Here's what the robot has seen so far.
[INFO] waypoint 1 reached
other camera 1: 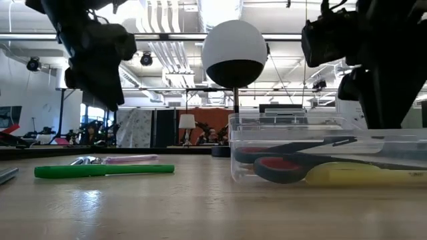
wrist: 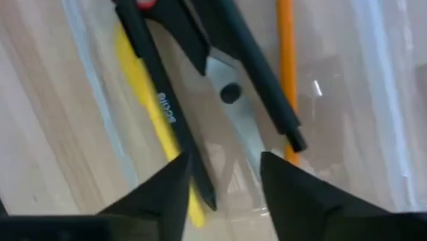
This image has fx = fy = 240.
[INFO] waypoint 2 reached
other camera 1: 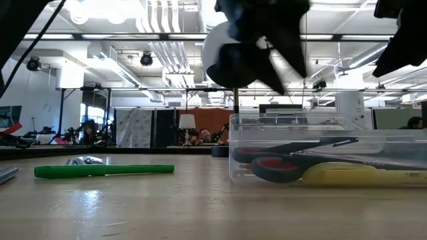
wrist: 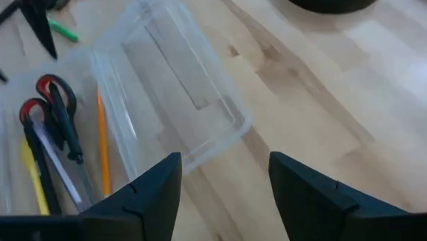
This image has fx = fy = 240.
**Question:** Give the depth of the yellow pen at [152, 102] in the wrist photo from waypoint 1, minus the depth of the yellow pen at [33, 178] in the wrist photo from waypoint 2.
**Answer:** -12.0 centimeters

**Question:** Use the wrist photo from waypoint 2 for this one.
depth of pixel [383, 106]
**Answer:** 27.8 centimeters

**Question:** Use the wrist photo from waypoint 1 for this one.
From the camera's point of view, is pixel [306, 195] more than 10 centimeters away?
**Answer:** Nope

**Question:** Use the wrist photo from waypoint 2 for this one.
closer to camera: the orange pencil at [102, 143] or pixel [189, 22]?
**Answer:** The orange pencil at [102, 143]

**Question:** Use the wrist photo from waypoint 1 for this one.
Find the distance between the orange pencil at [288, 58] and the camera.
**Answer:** 13.0 centimeters

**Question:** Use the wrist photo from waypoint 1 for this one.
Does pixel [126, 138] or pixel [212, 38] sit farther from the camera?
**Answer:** Pixel [126, 138]

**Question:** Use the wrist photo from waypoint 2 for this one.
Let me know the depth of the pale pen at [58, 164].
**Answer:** 26.6 centimeters

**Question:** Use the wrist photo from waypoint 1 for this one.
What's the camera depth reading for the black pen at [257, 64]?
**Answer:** 11.6 centimeters

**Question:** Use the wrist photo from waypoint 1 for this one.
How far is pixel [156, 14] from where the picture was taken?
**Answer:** 13.2 centimeters

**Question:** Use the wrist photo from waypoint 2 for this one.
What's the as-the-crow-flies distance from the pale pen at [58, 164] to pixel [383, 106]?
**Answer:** 37.3 centimeters

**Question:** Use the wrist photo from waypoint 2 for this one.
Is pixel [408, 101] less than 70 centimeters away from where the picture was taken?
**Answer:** Yep

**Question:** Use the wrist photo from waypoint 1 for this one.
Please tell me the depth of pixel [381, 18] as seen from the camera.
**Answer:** 12.3 centimeters

